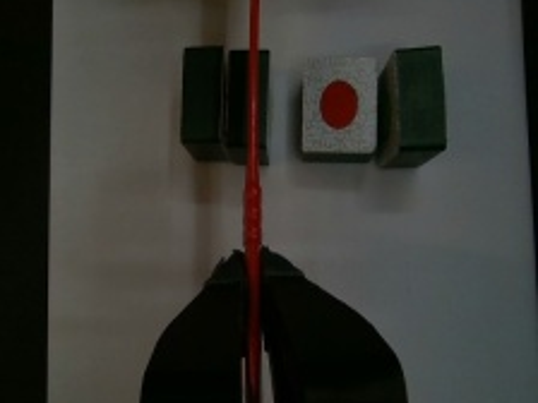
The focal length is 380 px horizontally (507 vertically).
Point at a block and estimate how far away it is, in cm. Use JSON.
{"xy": [411, 87], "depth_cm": 17.3}
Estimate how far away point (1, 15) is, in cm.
24.0
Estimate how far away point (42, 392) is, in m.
0.224
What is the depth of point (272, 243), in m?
0.212
